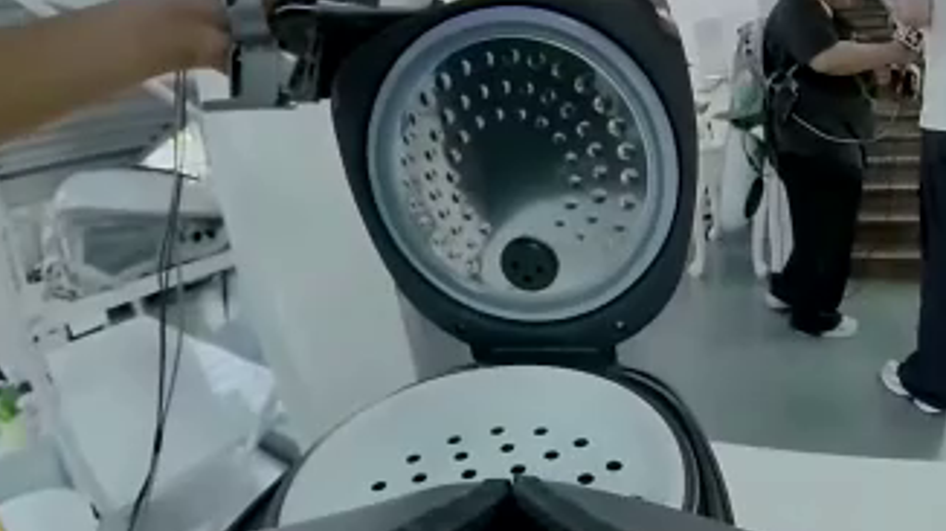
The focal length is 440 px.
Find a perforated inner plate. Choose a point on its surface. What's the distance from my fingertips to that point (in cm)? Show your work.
Where the fingertips would meet: pixel (486, 475), depth ≈ 10.7 cm
Perforated inner plate: pixel (520, 140), depth ≈ 31.0 cm
Forward = object depth − fingertip depth = 31.0 − 10.7 = 20.3 cm
Right of the fingertips ≈ 1.3 cm
Down from the fingertips ≈ -14.7 cm
Straight-line distance = √(forward² + right² + down²) = √(20.3² + 1.3² + (-14.7)²) = 25.1 cm
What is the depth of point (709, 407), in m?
1.382
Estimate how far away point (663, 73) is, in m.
0.252
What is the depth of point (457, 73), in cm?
29.4
